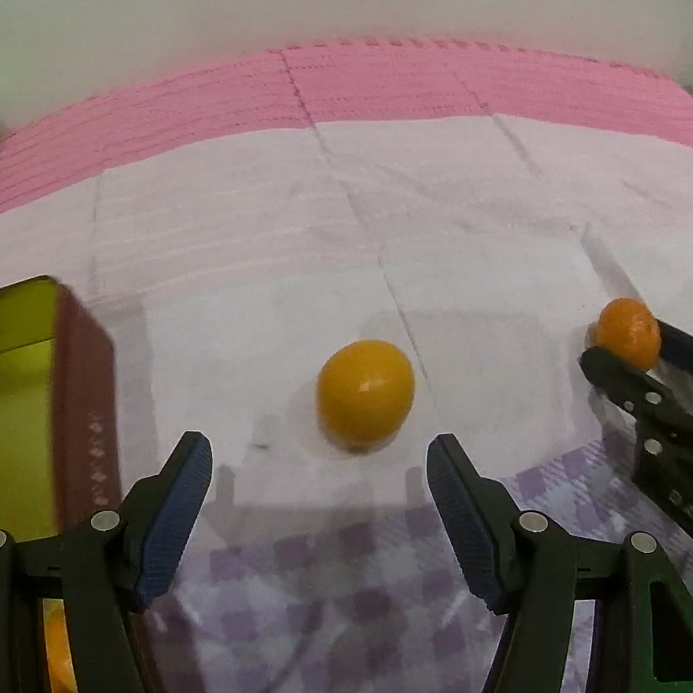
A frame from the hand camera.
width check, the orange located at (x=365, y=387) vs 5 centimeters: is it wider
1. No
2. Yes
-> 1.
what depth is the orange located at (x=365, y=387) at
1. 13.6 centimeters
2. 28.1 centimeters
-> 1.
